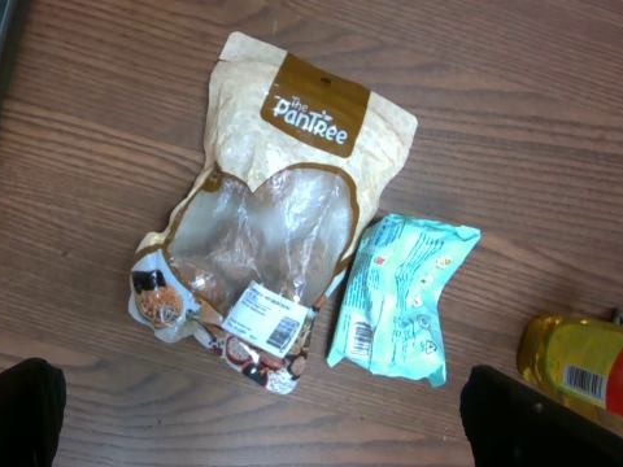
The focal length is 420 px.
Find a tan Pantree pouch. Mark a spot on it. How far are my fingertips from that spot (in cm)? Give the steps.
Where the fingertips would meet: pixel (255, 383), depth ≈ 9.5 cm
Tan Pantree pouch: pixel (236, 273), depth ≈ 27.8 cm
Ahead = object depth - fingertip depth = 27.8 - 9.5 = 18.3 cm
Right of the fingertips ≈ -1.4 cm
Down from the fingertips ≈ -0.8 cm
Total distance = sqrt(ahead^2 + right^2 + down^2) = sqrt(18.3^2 + (-1.4)^2 + (-0.8)^2) = 18.4 cm
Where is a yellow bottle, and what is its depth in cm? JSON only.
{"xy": [600, 367], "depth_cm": 26.6}
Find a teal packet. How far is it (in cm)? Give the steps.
Position in the image: (412, 253)
Opposite edges: (385, 375), (422, 220)
Span in the image = sqrt((422 - 385)^2 + (375 - 220)^2) = 159 px
Physical span ≈ 11.2 cm
Depth = focal length * physical span / span in the image = 420 * 11.2 / 159 = 29.6 cm
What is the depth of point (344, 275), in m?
0.32
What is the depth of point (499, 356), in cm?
32.6
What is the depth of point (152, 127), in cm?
30.7
